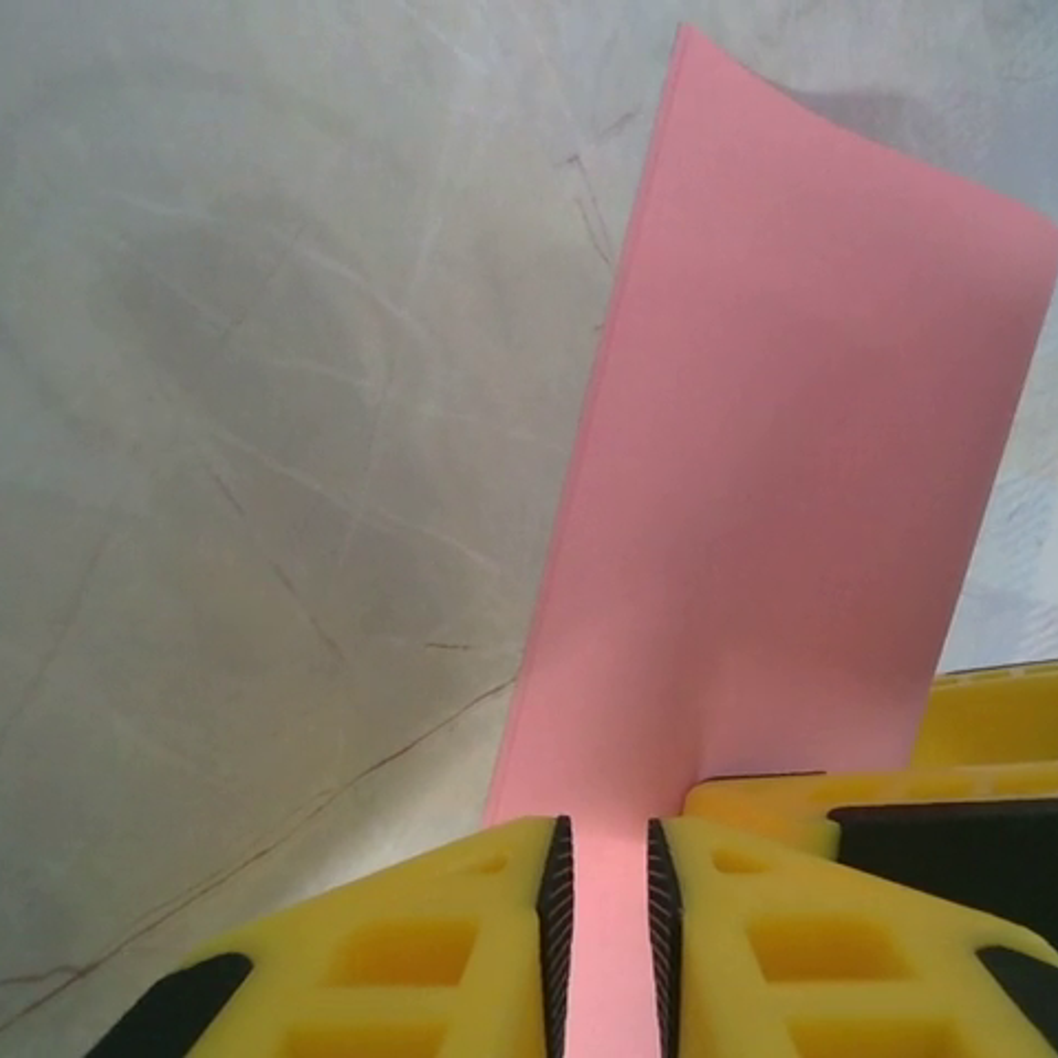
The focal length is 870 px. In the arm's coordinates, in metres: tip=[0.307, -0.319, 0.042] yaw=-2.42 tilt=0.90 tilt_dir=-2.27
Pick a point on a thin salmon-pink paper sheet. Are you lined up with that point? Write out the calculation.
Thin salmon-pink paper sheet: at (851, 424)
Where the gripper would land, going straight down: (464, 780)
Offset right in the image ~ 0.057 m
Offset up in the image ~ 0.036 m
Image right, in the arm's axes = (cos(yaw), sin(yaw)) = (cos(-2.42), sin(-2.42)) = (-0.751, -0.661)
Image up, in the arm's axes = (-sin(yaw), cos(yaw)) = (0.661, -0.751)
Move = offset right * image right + offset up * image up = 0.057 * (-0.751, -0.661) + 0.036 * (0.661, -0.751) = (-0.019, -0.065) m
Target = tip + move = (0.307, -0.319) + (-0.019, -0.065) = (0.288, -0.384) m
Length of the move = sqrt((-0.019)**2 + (-0.065)**2) = 0.068 m
Lined up (within 0.02 m)? 0.068 >= 0.02, so no
